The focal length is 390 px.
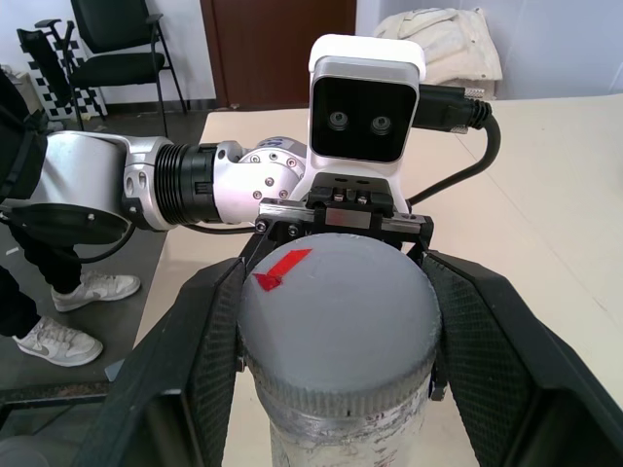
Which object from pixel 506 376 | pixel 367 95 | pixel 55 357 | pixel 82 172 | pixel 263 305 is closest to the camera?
pixel 506 376

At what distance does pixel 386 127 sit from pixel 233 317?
11.0cm

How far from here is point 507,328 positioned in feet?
0.208

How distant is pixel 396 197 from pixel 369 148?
2.8 cm

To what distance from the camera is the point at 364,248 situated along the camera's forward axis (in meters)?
0.103

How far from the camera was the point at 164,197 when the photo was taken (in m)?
0.268

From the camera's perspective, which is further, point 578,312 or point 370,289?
point 578,312

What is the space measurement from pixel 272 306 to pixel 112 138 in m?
0.231

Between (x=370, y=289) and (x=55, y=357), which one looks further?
(x=55, y=357)

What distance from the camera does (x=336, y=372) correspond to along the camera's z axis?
7.7 cm

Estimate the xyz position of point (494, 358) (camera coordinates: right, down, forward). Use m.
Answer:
(0.032, 0.021, 0.065)

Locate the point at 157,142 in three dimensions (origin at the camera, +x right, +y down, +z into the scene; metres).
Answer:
(-0.103, -0.064, 0.265)

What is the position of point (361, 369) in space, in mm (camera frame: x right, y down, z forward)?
(11, 27, 77)

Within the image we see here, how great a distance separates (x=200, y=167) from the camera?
0.868 feet

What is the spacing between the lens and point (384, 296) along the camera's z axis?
9.1 centimetres

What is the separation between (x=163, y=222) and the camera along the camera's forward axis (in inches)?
10.97

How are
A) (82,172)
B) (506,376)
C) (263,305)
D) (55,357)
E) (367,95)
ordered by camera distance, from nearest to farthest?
(506,376) → (263,305) → (367,95) → (82,172) → (55,357)

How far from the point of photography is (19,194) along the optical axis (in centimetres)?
23.2

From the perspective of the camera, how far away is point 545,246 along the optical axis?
0.395 meters

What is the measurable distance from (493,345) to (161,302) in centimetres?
33.2

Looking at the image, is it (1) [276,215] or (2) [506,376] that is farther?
(1) [276,215]

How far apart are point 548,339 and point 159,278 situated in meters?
0.366

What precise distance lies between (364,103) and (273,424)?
0.391ft
